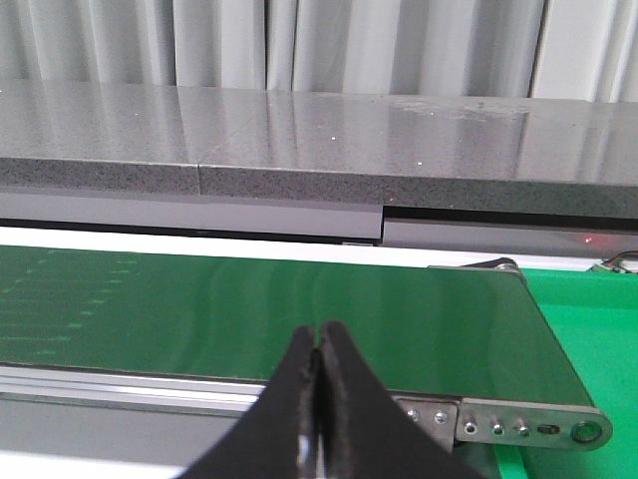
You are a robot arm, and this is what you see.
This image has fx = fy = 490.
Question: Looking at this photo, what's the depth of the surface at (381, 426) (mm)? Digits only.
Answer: 72

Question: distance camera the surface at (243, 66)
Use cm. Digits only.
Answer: 110.7

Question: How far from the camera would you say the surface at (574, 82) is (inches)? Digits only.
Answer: 42.3

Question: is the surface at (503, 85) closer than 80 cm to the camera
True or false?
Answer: false

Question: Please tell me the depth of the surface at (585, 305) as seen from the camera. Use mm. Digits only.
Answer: 484

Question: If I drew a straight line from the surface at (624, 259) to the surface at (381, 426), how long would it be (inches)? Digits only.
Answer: 23.7

